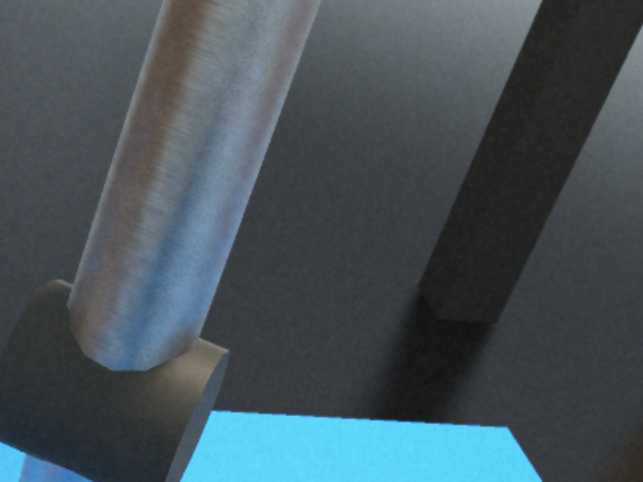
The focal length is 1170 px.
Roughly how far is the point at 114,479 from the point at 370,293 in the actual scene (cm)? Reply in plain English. Somewhere around 176.4 centimeters.
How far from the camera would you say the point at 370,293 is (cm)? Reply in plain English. Looks like 214.1 centimeters.
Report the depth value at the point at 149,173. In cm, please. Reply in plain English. Estimated at 36.3 centimeters.
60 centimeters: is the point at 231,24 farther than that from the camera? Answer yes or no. No.
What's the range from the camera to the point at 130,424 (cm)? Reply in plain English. Somewhere near 37.4 centimeters.
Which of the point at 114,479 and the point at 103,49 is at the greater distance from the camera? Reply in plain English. My answer is the point at 103,49.
